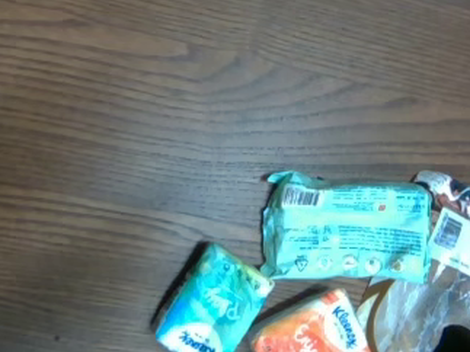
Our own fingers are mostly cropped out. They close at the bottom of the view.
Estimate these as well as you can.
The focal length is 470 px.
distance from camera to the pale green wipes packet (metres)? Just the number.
0.331
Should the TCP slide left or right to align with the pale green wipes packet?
right
